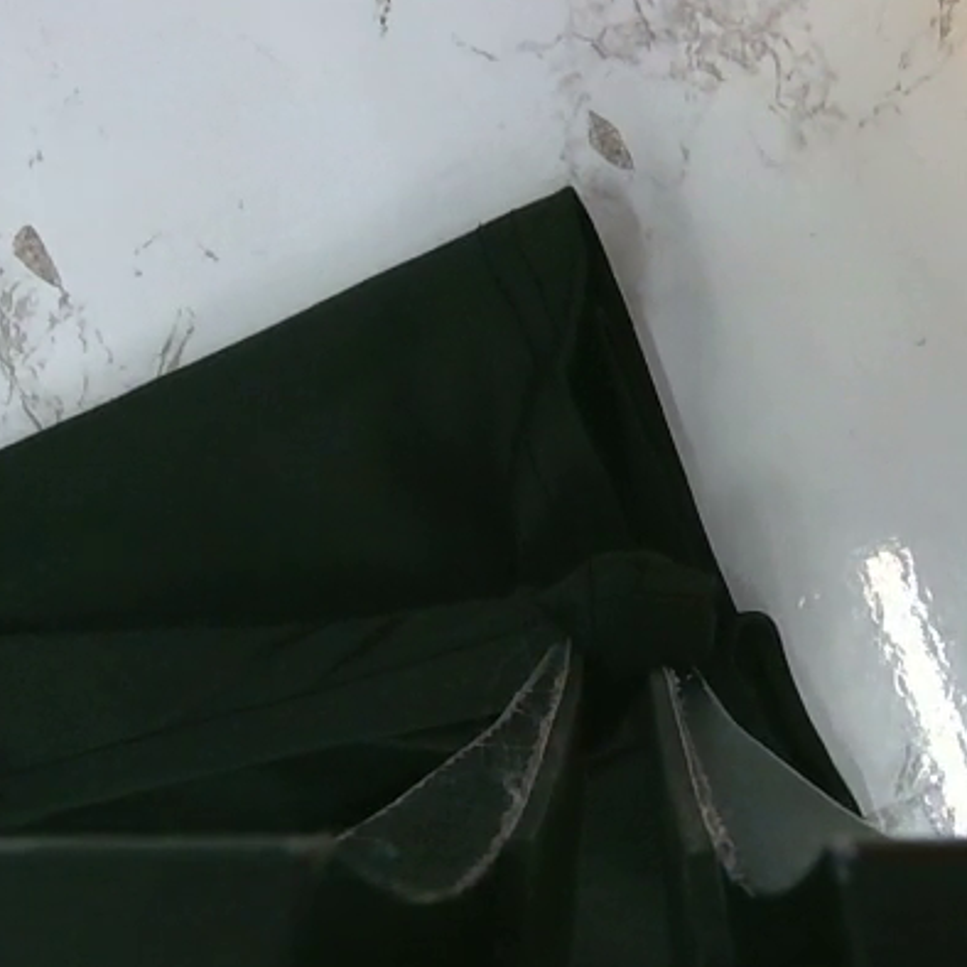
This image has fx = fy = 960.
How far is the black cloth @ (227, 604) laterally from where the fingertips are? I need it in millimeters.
left: 82
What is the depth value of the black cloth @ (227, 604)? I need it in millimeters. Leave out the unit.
200
